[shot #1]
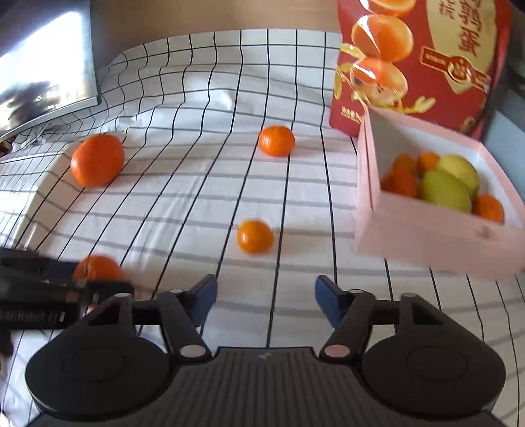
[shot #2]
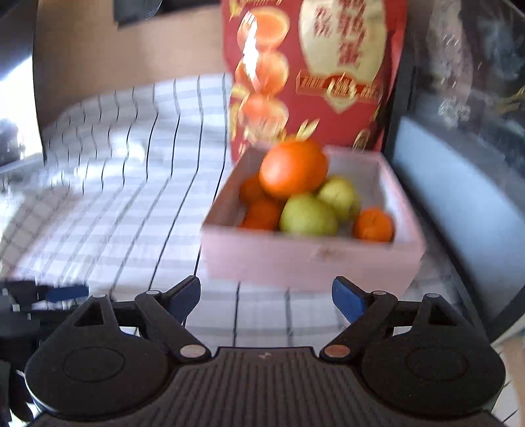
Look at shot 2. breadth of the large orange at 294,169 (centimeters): 8.1
